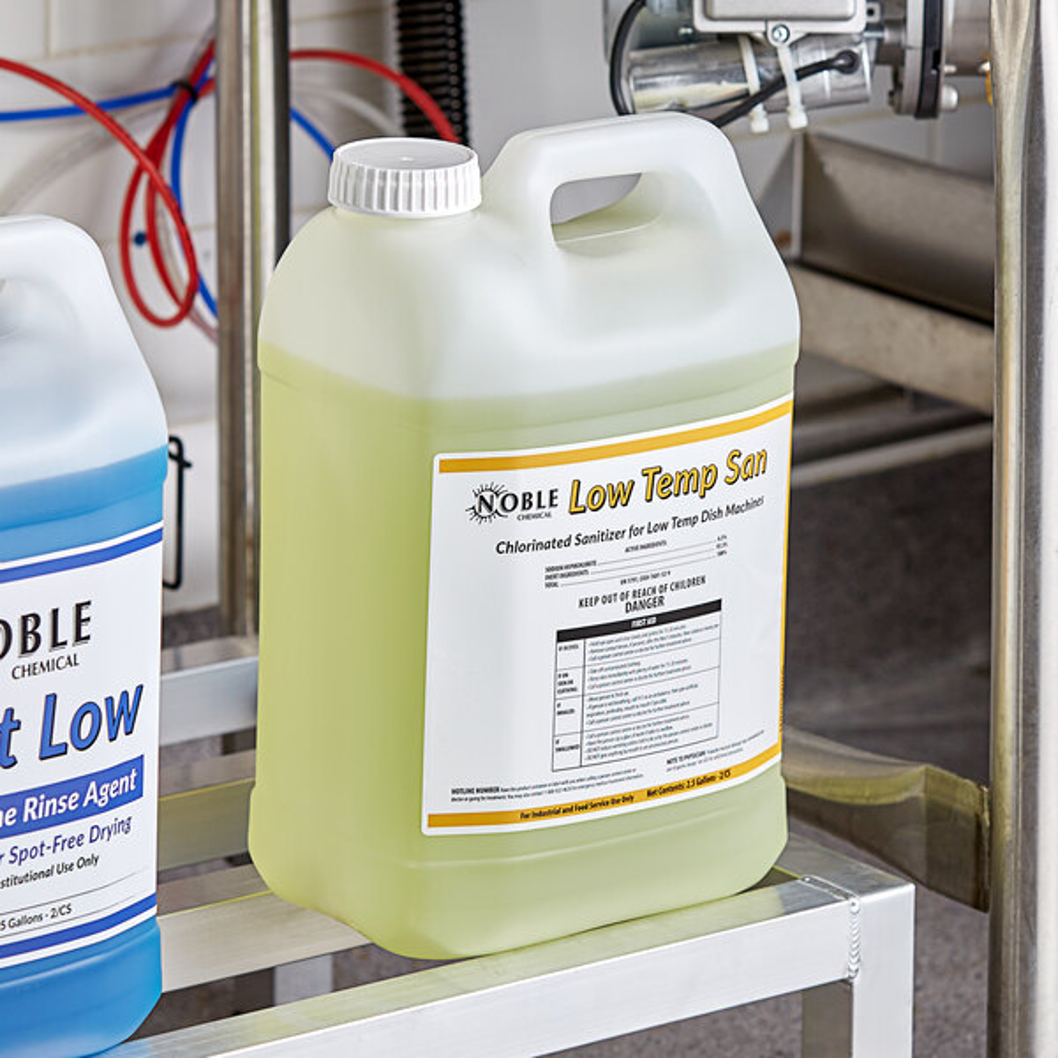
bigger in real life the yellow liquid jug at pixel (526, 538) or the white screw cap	yellow liquid jug
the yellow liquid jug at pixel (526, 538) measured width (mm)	211
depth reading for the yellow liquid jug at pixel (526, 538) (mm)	1189
